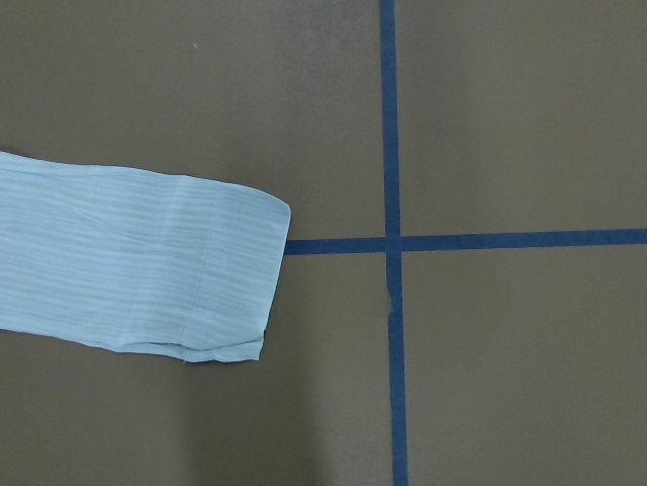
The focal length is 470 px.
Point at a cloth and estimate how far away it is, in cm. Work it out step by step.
Position in the image: (124, 260)
Opposite edges: (122, 352), (146, 171)
Span in the image = sqrt((146 - 122)^2 + (352 - 171)^2) = 183 px
Physical span: about 12.3 cm
Distance from the camera = focal length * physical span / span in the image = 470 * 12.3 / 183 = 31.6 cm
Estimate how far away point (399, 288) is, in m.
0.310
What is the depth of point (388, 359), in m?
0.310
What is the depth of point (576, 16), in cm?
30.9
